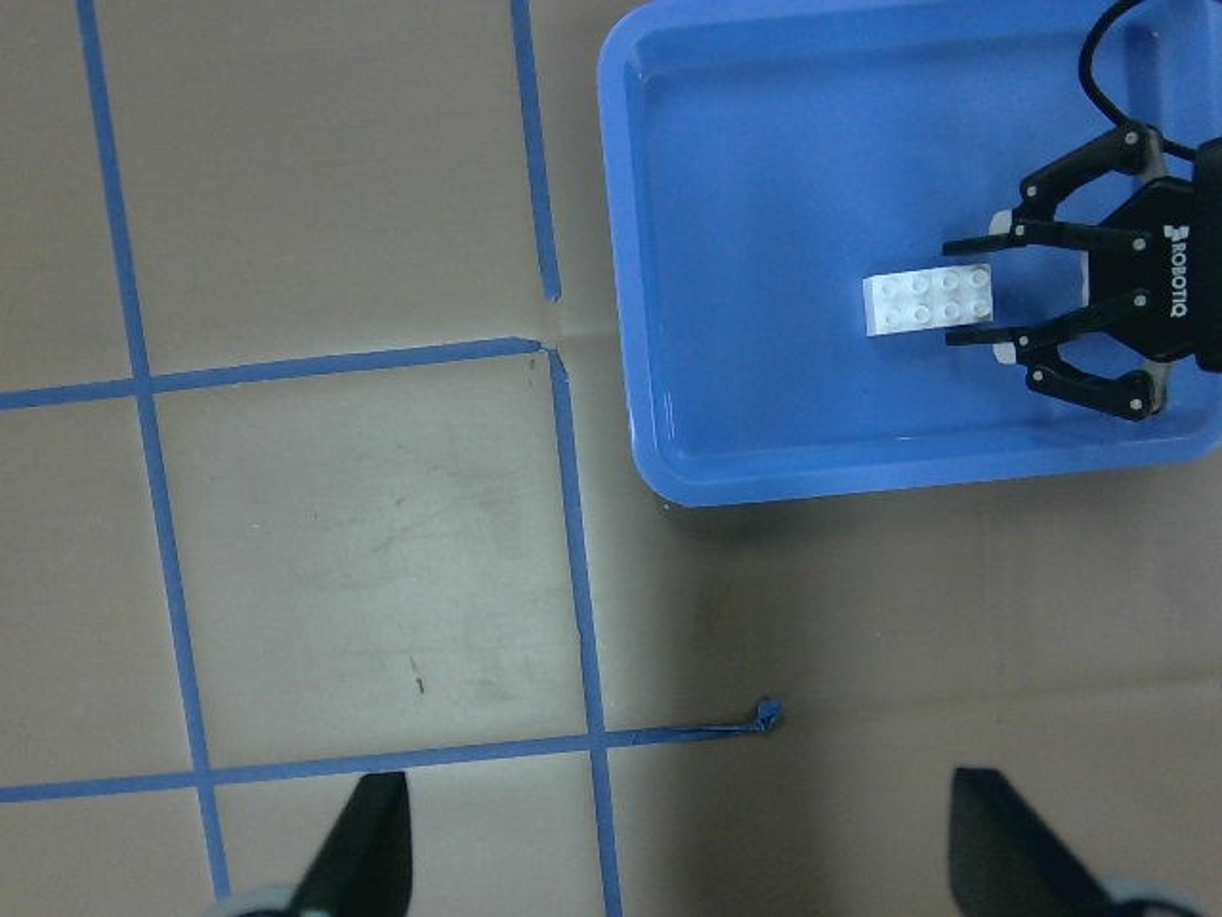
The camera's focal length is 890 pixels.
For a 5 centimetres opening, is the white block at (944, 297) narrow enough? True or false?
True.
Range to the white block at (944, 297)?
48.6 centimetres.
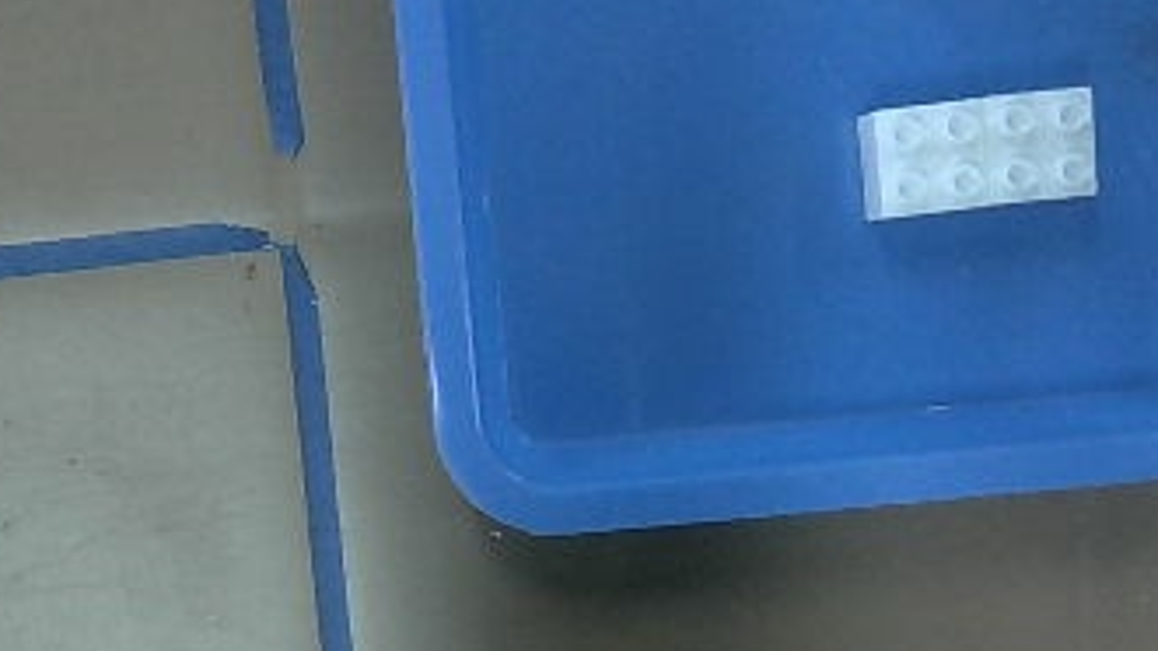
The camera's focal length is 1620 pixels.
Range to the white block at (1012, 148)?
48.5 centimetres.
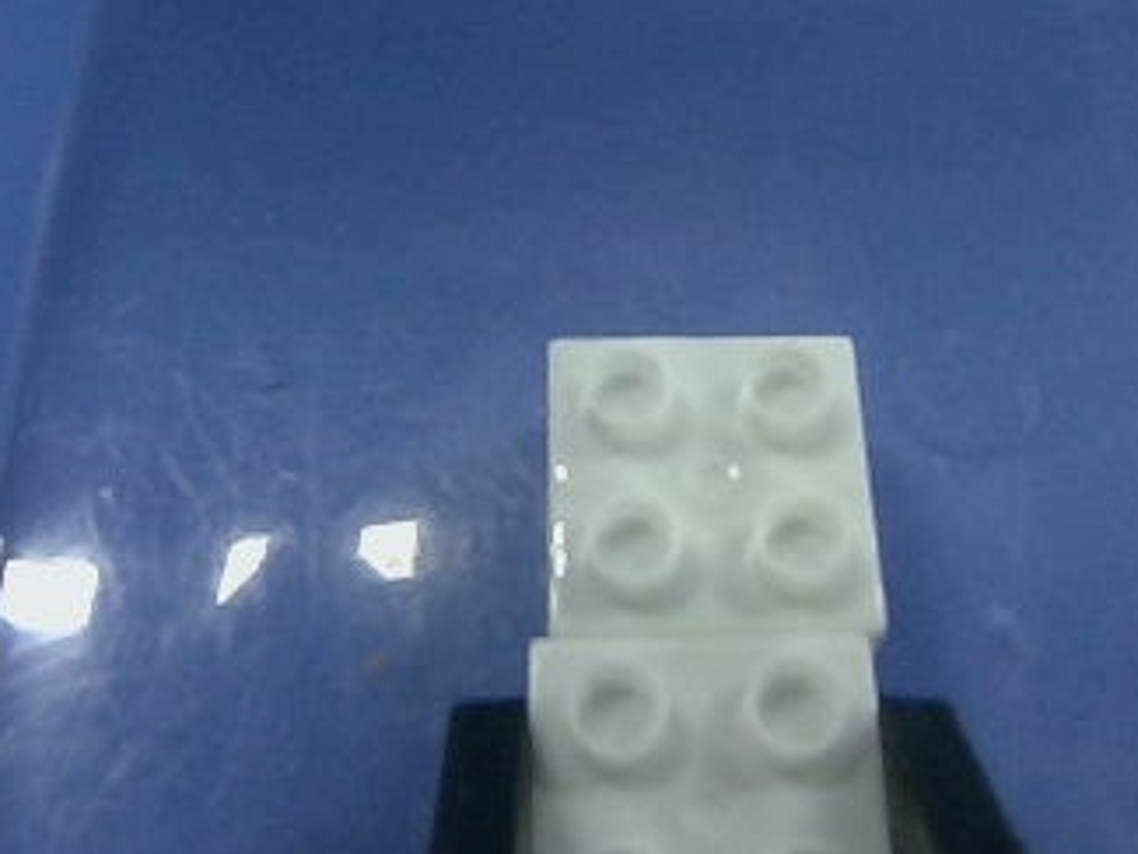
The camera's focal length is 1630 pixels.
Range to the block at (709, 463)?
16.4 centimetres.
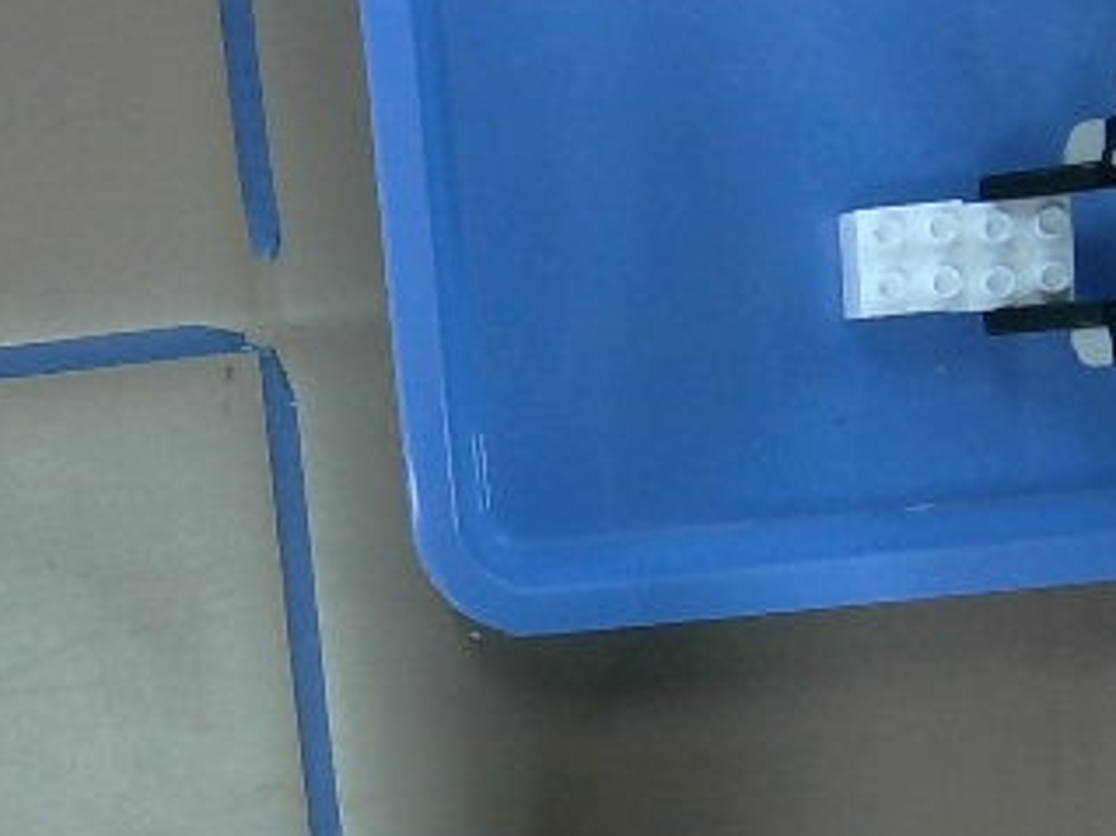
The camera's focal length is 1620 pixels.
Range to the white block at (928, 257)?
48.5 centimetres.
